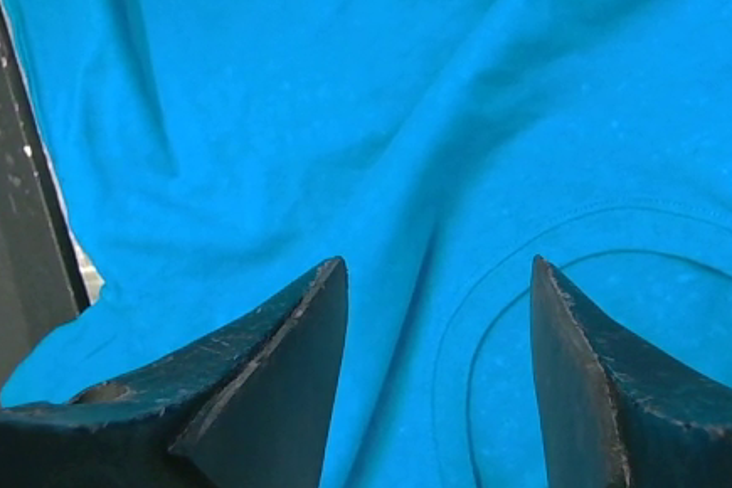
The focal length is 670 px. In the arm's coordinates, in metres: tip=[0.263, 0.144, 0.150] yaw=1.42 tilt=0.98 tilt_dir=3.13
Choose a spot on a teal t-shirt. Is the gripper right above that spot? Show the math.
Teal t-shirt: pixel (653, 42)
Spot straight below the gripper: (519, 265)
Offset right in the picture ≈ 0.058 m
Offset up in the picture ≈ 0.093 m
Picture right, in the arm's axes = (cos(yaw), sin(yaw)) = (cos(1.42), sin(1.42)) = (0.150, 0.989)
Picture up, in the arm's axes = (-sin(yaw), cos(yaw)) = (-0.989, 0.150)
Move = offset right × picture right + offset up × picture up = 0.058 × (0.150, 0.989) + 0.093 × (-0.989, 0.150) = (-0.083, 0.071) m
New position = tip + move = (0.263, 0.144) + (-0.083, 0.071) = (0.180, 0.215) m
Length of the move = √((-0.083)² + 0.071²) = 0.109 m
Lined up (within 0.02 m)? 0.109 ≥ 0.02, so no
